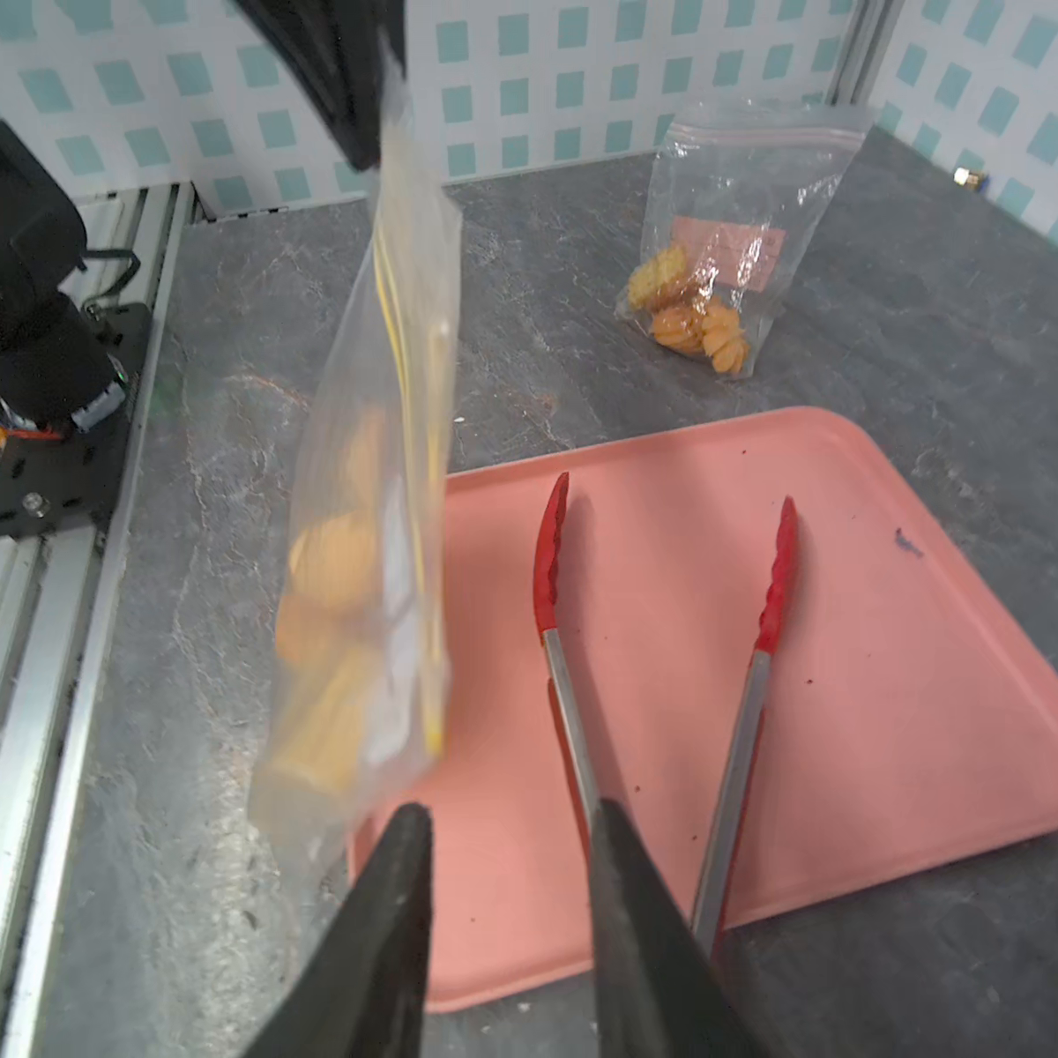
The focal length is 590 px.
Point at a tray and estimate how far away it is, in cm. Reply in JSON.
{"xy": [934, 751], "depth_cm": 25.0}
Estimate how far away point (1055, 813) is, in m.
0.232
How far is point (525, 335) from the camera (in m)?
0.434
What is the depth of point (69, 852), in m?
0.242
